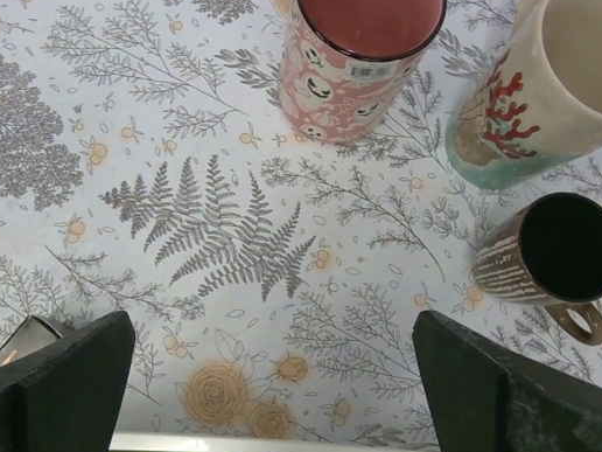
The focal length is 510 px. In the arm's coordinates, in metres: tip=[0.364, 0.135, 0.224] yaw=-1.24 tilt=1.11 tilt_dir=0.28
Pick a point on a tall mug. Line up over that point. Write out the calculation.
Tall mug: at (581, 74)
Spot straight below the gripper: (249, 355)
Offset right in the picture ≈ 0.215 m
Offset up in the picture ≈ 0.178 m
Picture right, in the arm's axes = (cos(yaw), sin(yaw)) = (cos(-1.24), sin(-1.24)) = (0.325, -0.946)
Picture up, in the arm's axes = (-sin(yaw), cos(yaw)) = (0.946, 0.325)
Move = offset right · picture right + offset up · picture up = 0.215 · (0.325, -0.946) + 0.178 · (0.946, 0.325) = (0.238, -0.146) m
Target = tip + move = (0.364, 0.135) + (0.238, -0.146) = (0.602, -0.011) m
Distance to move = √(0.238² + (-0.146)²) = 0.279 m
Lined up before the move (within 0.02 m)? 0.279 ≥ 0.02, so no
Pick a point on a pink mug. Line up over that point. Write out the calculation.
Pink mug: at (359, 57)
Spot straight below the gripper: (249, 355)
Offset right in the picture ≈ 0.055 m
Offset up in the picture ≈ 0.151 m
Picture right, in the arm's axes = (cos(yaw), sin(yaw)) = (cos(-1.24), sin(-1.24)) = (0.325, -0.946)
Picture up, in the arm's axes = (-sin(yaw), cos(yaw)) = (0.946, 0.325)
Move = offset right · picture right + offset up · picture up = 0.055 · (0.325, -0.946) + 0.151 · (0.946, 0.325) = (0.161, -0.003) m
Target = tip + move = (0.364, 0.135) + (0.161, -0.003) = (0.525, 0.132) m
Distance to move = √(0.161² + (-0.003)²) = 0.161 m
Lined up before the move (within 0.02 m)? 0.161 ≥ 0.02, so no
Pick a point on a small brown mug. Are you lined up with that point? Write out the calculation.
Small brown mug: at (552, 255)
Spot straight below the gripper: (249, 355)
Offset right in the picture ≈ 0.206 m
Offset up in the picture ≈ 0.065 m
Picture right, in the arm's axes = (cos(yaw), sin(yaw)) = (cos(-1.24), sin(-1.24)) = (0.325, -0.946)
Picture up, in the arm's axes = (-sin(yaw), cos(yaw)) = (0.946, 0.325)
Move = offset right · picture right + offset up · picture up = 0.206 · (0.325, -0.946) + 0.065 · (0.946, 0.325) = (0.128, -0.174) m
Target = tip + move = (0.364, 0.135) + (0.128, -0.174) = (0.492, -0.039) m
Distance to move = √(0.128² + (-0.174)²) = 0.216 m
Lined up (within 0.02 m)? 0.216 ≥ 0.02, so no
